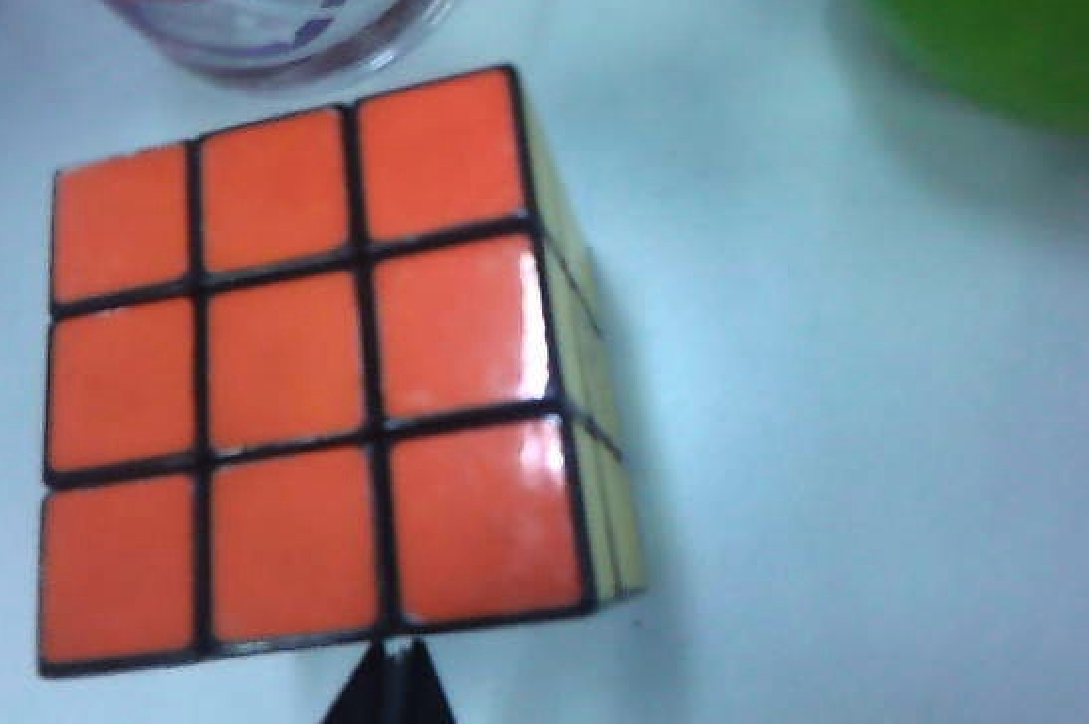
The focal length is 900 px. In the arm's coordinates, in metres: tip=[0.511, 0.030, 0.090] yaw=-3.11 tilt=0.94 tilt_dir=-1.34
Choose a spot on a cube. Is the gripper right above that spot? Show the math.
Cube: pixel (331, 408)
Going straight down, the gripper lands at: (511, 659)
Error right in the picture ≈ -0.004 m
Error up in the picture ≈ 0.024 m
Picture right, in the arm's axes = (cos(yaw), sin(yaw)) = (cos(-3.11), sin(-3.11)) = (-1.000, -0.032)
Picture up, in the arm's axes = (-sin(yaw), cos(yaw)) = (0.032, -1.000)
Move = error right · picture right + error up · picture up = -0.004 · (-1.000, -0.032) + 0.024 · (0.032, -1.000) = (0.005, -0.024) m
Goal = tip + move = (0.511, 0.030) + (0.005, -0.024) = (0.516, 0.006) m
Distance to move = √(0.005² + (-0.024)²) = 0.025 m
Lined up (within 0.02 m)? 0.025 ≥ 0.02, so no
